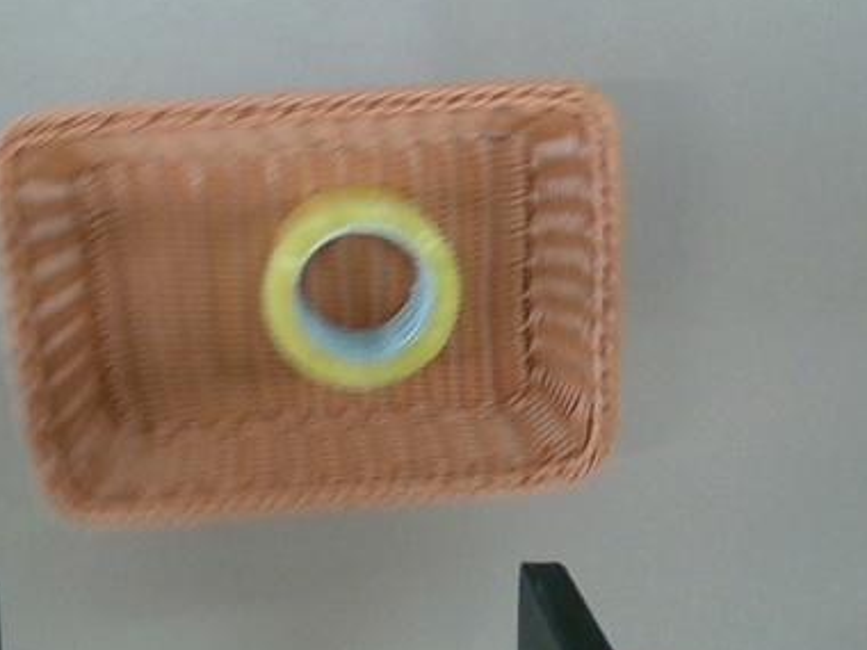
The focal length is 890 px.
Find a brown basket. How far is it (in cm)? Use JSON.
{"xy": [140, 210], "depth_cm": 53.3}
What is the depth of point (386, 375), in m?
0.529
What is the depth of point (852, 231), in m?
0.567
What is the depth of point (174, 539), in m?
0.592
